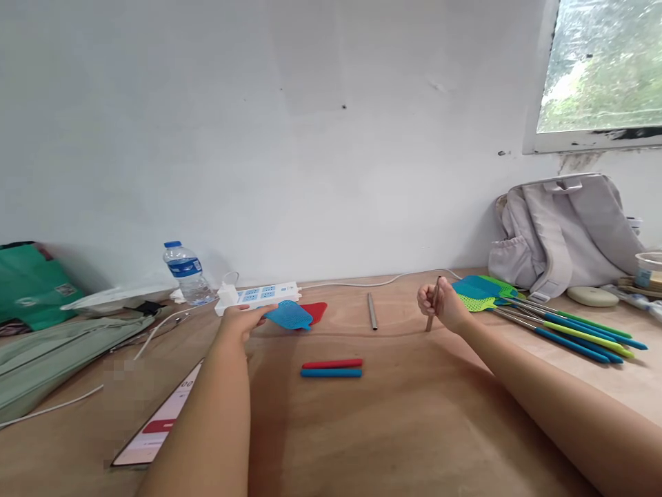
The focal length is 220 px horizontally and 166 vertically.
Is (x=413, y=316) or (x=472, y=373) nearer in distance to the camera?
(x=472, y=373)

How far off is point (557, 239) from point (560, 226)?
0.06m

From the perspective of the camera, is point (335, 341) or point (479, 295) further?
point (479, 295)

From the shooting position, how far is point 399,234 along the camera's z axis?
633mm

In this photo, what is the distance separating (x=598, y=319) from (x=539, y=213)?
0.32m

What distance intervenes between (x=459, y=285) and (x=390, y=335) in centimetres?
27.6

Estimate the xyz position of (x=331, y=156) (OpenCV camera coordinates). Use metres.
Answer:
(0.005, -0.311, 0.573)

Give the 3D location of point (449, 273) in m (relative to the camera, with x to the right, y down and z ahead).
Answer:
(0.354, 0.100, 0.611)

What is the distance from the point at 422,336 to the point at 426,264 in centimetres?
33.2

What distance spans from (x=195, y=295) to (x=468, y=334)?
0.69 meters

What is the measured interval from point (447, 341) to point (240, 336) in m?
0.34

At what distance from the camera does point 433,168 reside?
22.40 inches

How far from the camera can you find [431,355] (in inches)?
13.12

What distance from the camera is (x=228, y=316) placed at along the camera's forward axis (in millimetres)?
395

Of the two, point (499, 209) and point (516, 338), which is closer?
point (516, 338)

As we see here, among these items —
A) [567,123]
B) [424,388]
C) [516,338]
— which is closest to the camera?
[424,388]

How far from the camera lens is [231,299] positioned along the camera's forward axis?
1.918ft

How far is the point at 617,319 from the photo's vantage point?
339 mm

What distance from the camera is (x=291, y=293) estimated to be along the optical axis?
1.996ft

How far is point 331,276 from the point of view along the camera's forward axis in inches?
26.85

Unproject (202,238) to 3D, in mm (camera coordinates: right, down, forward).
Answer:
(-371, -37, 715)

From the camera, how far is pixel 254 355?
0.42m

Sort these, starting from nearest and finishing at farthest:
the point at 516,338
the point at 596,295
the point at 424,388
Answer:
the point at 424,388, the point at 516,338, the point at 596,295
